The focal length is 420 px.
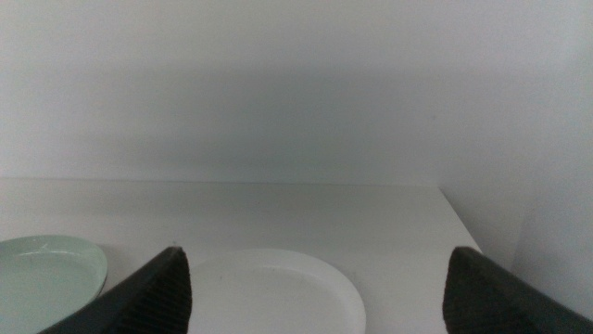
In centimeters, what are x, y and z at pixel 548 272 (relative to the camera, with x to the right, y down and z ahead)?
(36.7, 14.6, 59.6)

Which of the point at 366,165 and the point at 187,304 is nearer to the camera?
the point at 187,304

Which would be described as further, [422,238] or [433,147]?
[433,147]

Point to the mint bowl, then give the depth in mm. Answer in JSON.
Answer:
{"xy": [46, 274], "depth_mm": 442}

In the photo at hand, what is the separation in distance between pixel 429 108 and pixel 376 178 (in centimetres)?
13.2

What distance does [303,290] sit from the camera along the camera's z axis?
42.5cm

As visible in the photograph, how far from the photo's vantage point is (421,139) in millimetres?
630

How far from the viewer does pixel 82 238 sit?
469 mm

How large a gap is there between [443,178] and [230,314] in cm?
41.1

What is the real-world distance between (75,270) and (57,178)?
0.934 feet

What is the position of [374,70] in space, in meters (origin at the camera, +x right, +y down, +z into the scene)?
(0.120, -0.139, 0.593)

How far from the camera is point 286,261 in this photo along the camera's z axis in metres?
0.458

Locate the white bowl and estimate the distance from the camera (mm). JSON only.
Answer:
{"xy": [270, 292], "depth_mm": 421}

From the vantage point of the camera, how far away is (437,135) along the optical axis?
627 mm

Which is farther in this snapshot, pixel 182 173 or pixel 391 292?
pixel 182 173

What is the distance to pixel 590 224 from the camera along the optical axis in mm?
514

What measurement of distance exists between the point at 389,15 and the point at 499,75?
0.587ft

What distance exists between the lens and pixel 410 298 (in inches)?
16.47

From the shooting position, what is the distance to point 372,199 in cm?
62.4
